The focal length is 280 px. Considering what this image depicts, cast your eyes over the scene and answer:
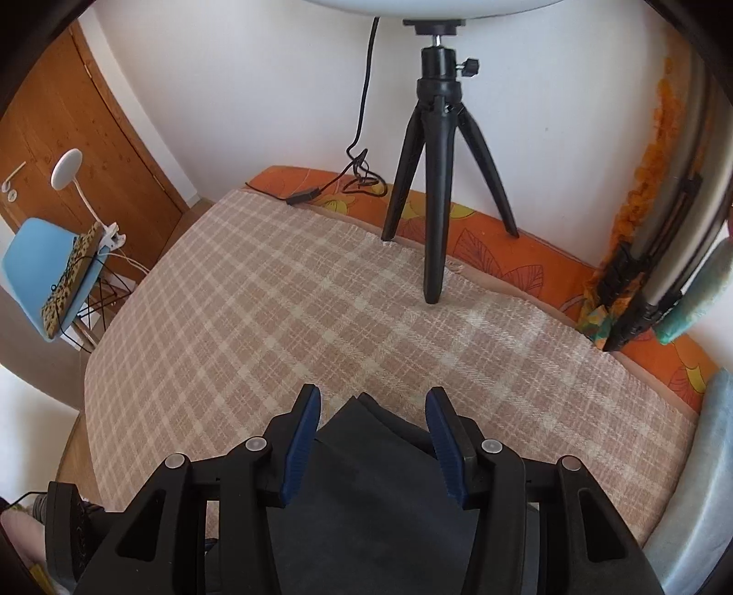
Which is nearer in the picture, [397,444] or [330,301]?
[397,444]

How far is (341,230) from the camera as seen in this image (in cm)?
31.4

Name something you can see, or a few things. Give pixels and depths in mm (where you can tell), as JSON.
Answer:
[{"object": "pants", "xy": [367, 458]}, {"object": "scarf", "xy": [646, 187]}, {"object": "small black tripod", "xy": [435, 183], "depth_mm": 183}, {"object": "blue chair", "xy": [46, 275]}]

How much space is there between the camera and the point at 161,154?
3.386 ft

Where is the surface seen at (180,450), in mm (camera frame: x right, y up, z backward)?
(-199, -140, -221)

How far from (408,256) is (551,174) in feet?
0.54

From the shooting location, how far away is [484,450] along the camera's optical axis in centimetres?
7.1

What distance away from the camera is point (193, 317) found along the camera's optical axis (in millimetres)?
316

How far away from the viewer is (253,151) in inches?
21.01

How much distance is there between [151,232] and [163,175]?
339 mm

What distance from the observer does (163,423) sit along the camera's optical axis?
0.24 metres

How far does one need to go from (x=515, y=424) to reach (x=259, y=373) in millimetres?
223

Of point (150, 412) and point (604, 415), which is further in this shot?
point (150, 412)

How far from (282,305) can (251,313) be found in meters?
0.04

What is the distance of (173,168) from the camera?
3.730 ft

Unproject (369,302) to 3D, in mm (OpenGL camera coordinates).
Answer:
(-1, 13, -257)

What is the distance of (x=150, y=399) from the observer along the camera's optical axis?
0.27 meters

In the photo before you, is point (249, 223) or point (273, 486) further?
point (249, 223)
